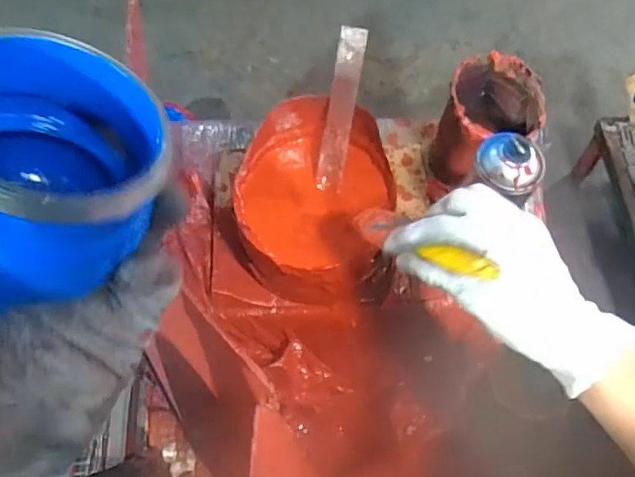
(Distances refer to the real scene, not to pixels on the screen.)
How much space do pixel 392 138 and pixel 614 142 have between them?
373 mm

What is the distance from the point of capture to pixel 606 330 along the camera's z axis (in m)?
0.35

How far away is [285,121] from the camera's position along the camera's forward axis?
1.832 feet

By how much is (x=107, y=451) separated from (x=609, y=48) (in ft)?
3.64

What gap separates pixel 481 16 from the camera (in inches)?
43.72

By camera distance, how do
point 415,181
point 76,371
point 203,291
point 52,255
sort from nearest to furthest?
point 52,255 < point 76,371 < point 203,291 < point 415,181

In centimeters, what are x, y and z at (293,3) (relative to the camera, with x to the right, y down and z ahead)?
(-4.8, -46.3, 110.5)

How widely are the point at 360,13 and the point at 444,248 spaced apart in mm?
840

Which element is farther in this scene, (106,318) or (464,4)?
(464,4)

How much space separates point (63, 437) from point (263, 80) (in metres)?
0.89

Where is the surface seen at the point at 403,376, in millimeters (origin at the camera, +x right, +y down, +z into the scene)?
(103, 164, 658)

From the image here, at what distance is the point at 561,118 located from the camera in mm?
1010

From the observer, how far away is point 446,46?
107.4 cm

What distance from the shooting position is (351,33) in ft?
1.70

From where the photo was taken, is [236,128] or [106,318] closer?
[106,318]

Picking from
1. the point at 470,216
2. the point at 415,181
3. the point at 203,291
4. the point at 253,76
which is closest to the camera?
the point at 470,216

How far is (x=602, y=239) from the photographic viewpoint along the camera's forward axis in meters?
0.89

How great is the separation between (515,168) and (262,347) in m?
0.34

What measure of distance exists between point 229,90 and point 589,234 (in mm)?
672

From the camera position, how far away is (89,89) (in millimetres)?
222

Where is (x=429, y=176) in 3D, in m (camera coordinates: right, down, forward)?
(0.135, -0.075, 0.664)

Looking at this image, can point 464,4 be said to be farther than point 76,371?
Yes

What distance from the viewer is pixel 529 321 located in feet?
1.18
